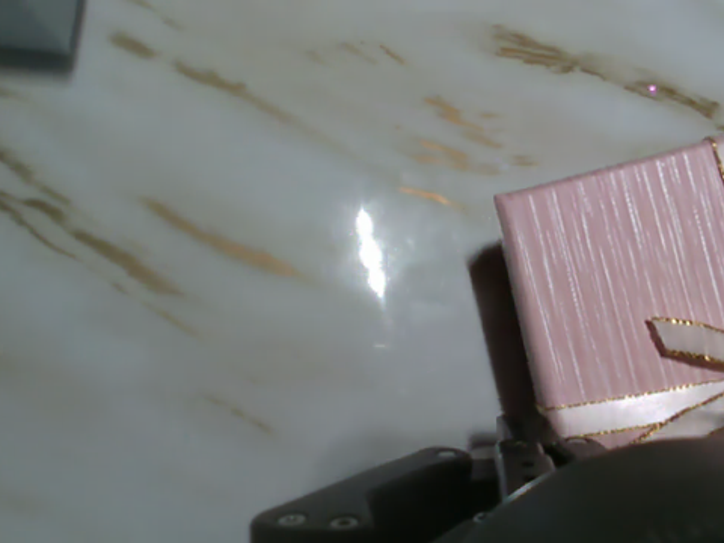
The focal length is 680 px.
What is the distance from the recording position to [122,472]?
0.902ft

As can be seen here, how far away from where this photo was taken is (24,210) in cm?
28.8

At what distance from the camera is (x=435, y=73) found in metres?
0.291

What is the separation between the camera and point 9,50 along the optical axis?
29.6 cm

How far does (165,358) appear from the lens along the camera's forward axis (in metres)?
0.280

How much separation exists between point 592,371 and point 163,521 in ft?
0.578

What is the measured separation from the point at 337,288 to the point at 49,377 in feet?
0.388

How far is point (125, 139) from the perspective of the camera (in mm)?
291

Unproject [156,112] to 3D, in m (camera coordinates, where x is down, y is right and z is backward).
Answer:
(-0.066, -0.085, -0.292)

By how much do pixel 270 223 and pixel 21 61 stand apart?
0.406ft

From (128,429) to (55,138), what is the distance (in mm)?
123

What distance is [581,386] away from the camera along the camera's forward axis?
0.645 feet

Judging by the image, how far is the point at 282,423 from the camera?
27.5 centimetres

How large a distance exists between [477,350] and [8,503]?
193 mm

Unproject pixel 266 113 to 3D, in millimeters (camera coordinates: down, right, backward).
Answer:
(-66, -40, -291)

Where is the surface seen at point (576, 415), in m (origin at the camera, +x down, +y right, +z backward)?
(0.042, 0.063, -0.196)

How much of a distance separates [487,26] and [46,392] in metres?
0.236

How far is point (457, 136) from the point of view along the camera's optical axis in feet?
0.943
